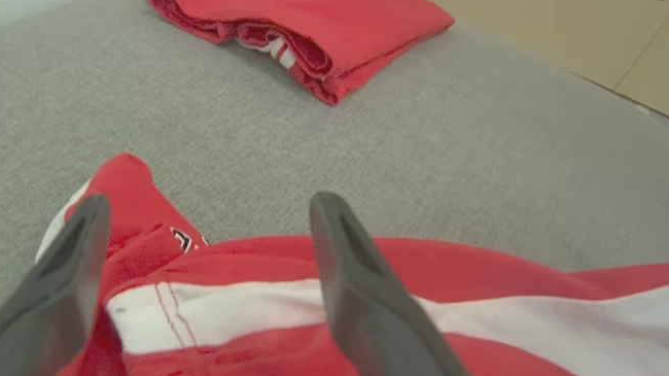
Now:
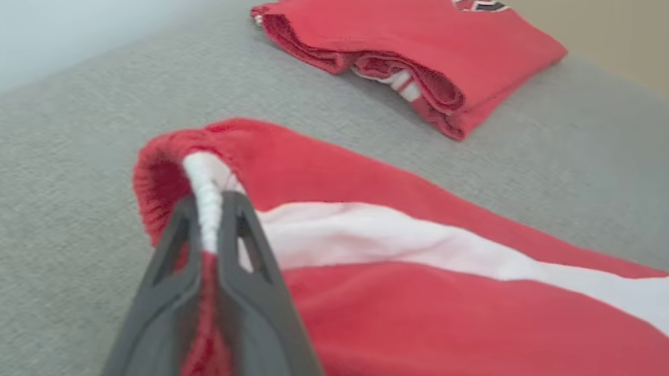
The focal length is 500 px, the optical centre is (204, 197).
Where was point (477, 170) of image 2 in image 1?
[348, 133]
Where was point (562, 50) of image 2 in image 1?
[448, 18]
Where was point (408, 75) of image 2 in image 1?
[282, 43]
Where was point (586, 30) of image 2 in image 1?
[501, 6]
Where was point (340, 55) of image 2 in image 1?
[220, 25]
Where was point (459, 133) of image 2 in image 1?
[333, 98]
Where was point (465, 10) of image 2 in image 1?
out of view
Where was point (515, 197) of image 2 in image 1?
[383, 157]
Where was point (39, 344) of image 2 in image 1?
out of view
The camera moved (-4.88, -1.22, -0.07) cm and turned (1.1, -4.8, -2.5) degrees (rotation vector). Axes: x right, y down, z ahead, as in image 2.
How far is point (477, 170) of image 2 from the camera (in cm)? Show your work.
In image 1: (348, 133)
Lens distortion: small
Corrected for the turn = (348, 133) rotated by (-1.1, 4.8, 2.5) degrees = (397, 148)
Parallax in x = 397 - 477 = -80 px
Pixels from centre = 397 - 204 = 193 px
Depth = (focal length × move right - pixels from centre × move ahead) / parallax = (500 × (-4.88) - 193 × (-0.07)) / (-80) = (-2440 - (-13.51)) / (-80) = -2426.49 / (-80) = 30.3 cm
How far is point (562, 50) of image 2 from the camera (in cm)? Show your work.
In image 1: (448, 18)
Lens distortion: too large to triangulate
Estimated depth ≈ 40.7 cm
